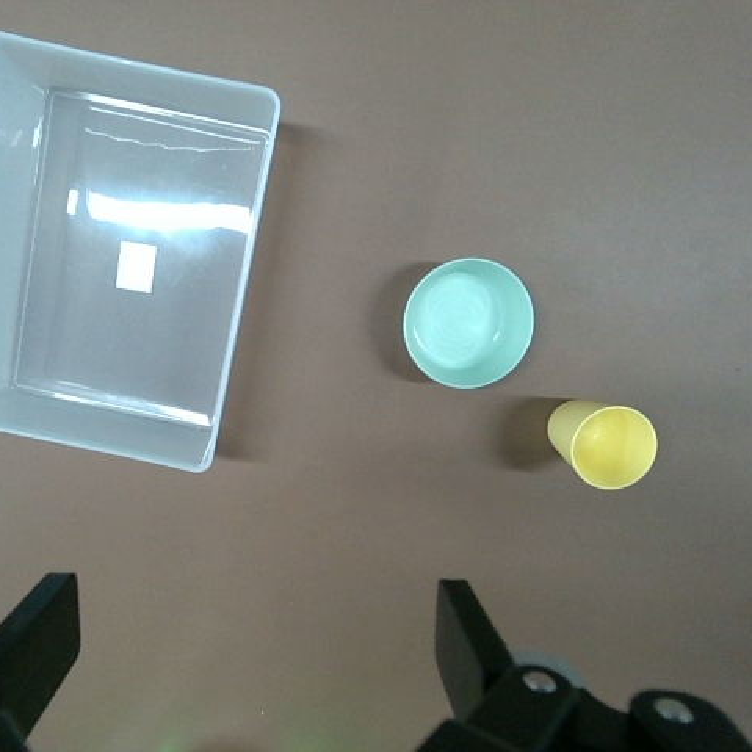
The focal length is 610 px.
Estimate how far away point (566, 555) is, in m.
0.637
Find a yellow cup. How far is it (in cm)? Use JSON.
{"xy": [608, 442], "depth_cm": 60.0}
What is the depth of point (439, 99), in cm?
56.9
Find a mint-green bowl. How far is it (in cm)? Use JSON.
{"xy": [469, 314], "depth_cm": 59.9}
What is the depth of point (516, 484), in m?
0.627
